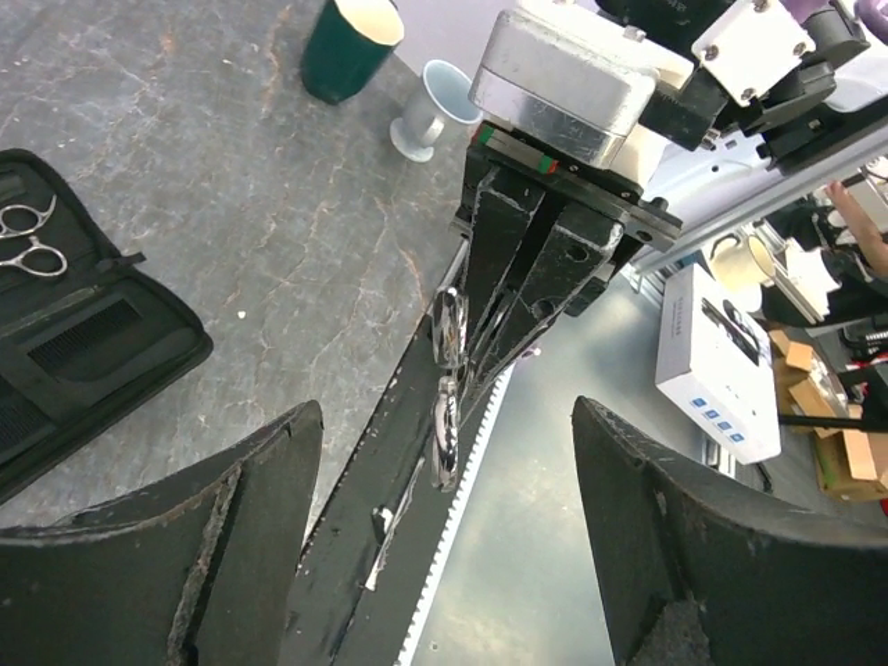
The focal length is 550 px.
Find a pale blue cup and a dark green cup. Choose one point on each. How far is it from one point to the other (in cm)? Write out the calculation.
Pale blue cup: at (432, 108), depth ~ 60.3 cm
Dark green cup: at (346, 40), depth ~ 54.9 cm
Difference in the image plane ~ 9.8 cm
Depth difference = 60.3 - 54.9 = 5.4 cm
Straight-line distance = sqrt(difference in the image plane**2 + depth difference**2) = sqrt(9.8**2 + 5.4**2) = 11.2 cm
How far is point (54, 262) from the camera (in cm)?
39.6
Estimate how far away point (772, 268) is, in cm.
99.7
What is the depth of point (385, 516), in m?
0.488
